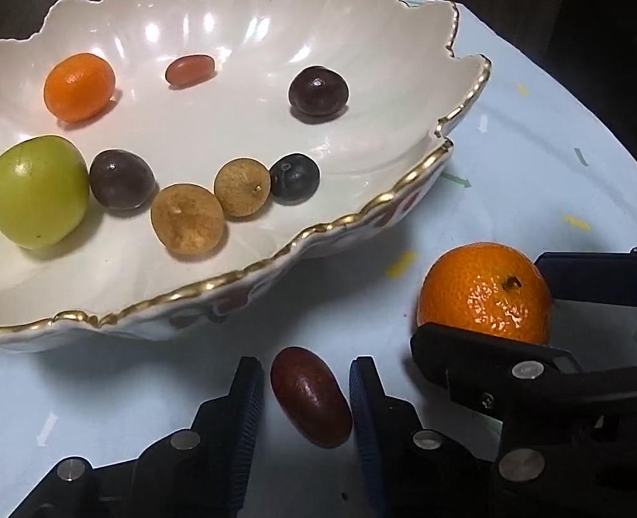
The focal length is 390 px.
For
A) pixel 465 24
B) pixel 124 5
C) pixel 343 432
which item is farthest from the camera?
pixel 465 24

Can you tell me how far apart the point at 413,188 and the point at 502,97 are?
0.598 feet

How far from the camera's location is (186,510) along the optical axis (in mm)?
58

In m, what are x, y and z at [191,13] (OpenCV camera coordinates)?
(-0.086, -0.172, 0.219)

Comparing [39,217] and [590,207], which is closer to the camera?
[39,217]

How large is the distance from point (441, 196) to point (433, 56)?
6.4 centimetres

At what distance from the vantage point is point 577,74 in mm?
511

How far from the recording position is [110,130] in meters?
0.190

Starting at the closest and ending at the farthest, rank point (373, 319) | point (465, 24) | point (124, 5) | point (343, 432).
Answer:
1. point (343, 432)
2. point (373, 319)
3. point (124, 5)
4. point (465, 24)

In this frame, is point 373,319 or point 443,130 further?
point 373,319

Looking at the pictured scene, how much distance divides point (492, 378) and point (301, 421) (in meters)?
0.058

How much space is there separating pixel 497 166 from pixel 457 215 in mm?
45

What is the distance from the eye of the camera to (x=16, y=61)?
6.63 inches

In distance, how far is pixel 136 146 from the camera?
0.181 metres

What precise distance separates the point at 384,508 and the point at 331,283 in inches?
3.54

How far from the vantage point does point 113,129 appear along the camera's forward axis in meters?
0.190

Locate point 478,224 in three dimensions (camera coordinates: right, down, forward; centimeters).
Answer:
(7.0, -1.5, 15.8)

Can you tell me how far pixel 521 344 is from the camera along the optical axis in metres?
0.080

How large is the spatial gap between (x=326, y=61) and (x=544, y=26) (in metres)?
0.599

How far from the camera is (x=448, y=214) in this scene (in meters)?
0.161

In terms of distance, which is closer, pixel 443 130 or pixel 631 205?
pixel 443 130

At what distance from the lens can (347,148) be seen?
0.560 ft

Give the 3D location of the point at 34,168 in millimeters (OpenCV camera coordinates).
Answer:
(-108, -36, 116)
